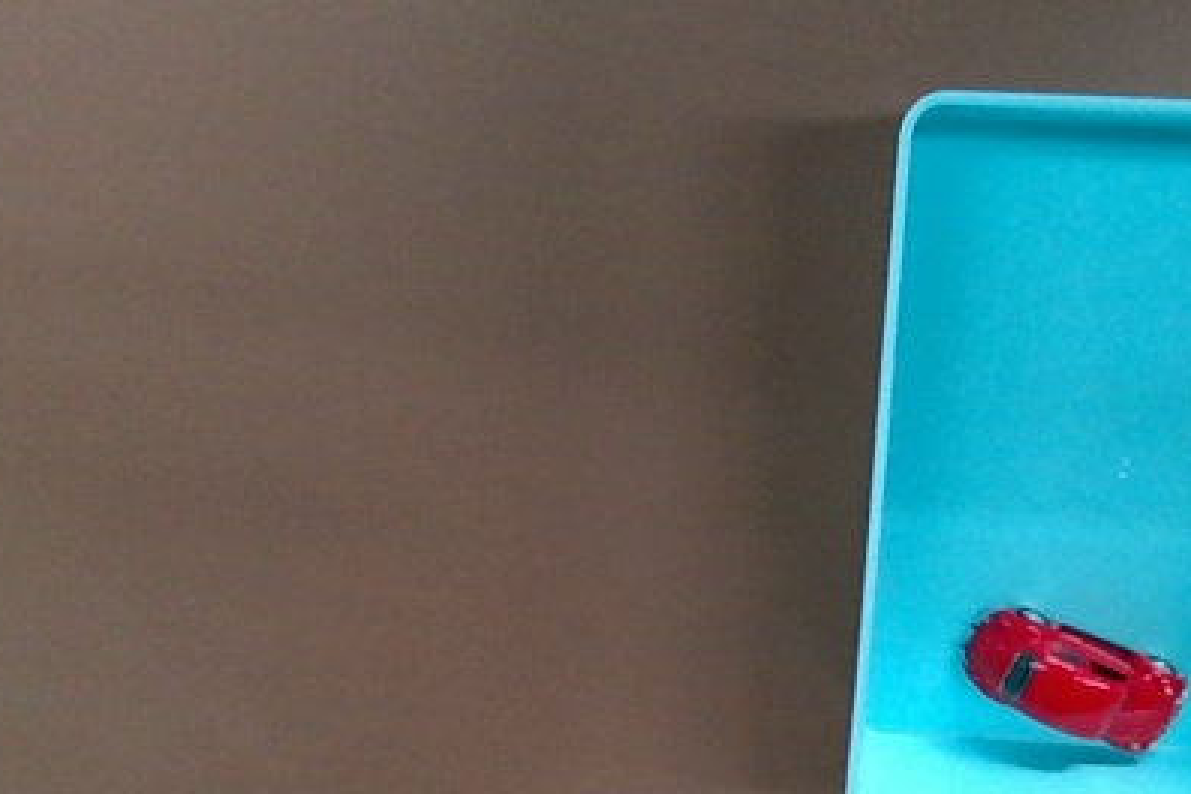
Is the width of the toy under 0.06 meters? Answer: yes
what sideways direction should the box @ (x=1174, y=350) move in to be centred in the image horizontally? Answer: left
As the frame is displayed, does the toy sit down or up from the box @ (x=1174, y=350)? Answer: down
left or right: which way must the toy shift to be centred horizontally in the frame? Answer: left
